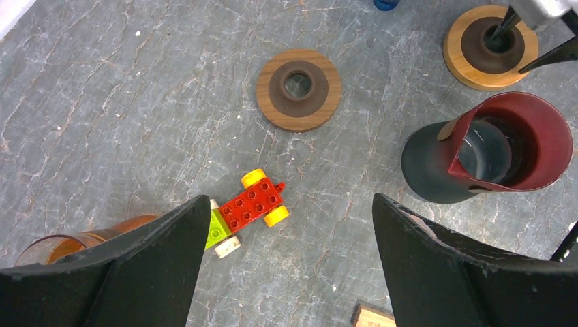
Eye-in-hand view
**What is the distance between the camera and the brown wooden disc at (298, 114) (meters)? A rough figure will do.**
It's about 0.34 m away.

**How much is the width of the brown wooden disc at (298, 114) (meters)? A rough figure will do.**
Best guess: 0.10 m.

